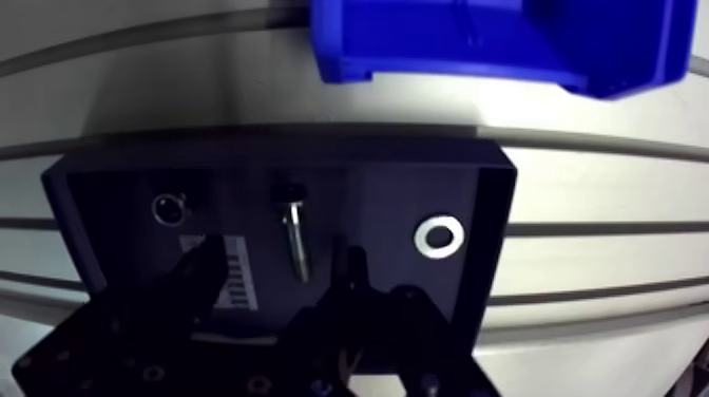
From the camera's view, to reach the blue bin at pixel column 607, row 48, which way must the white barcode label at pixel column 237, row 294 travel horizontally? right
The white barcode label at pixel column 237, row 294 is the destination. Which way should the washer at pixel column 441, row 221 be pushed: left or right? left
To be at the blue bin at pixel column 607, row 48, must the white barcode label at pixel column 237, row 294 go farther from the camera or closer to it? closer
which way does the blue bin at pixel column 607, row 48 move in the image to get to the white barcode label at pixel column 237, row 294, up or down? down
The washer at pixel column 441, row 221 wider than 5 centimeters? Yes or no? No.
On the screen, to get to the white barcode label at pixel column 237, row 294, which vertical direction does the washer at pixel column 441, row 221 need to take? down
